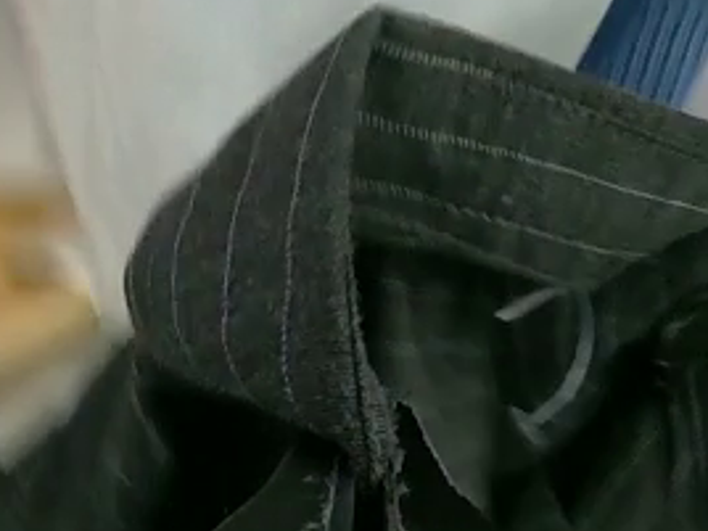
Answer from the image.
- What's the range from the camera to point (173, 114)? I need it in cm.
- 39.6 centimetres.
- What's the range from the camera to point (558, 299)? I need it in cm.
- 20.2 centimetres.
- What's the range from the camera to point (342, 450)? I need it in cm.
- 11.7 centimetres.
- What's the range from the camera to point (178, 138)? I need it in cm.
- 39.8 centimetres.
- What's the range from the camera to point (175, 239)? I need it in cm.
- 15.3 centimetres.
- What's the range from the camera to point (672, 342)? I need it in cm.
- 21.8 centimetres.
- Compute the depth of point (413, 511) in camera coordinates. I need it in cm.
- 10.1 centimetres.
- Tell me how far it is between point (558, 299) and point (342, 450). I need it in cm.
- 9.5 centimetres.
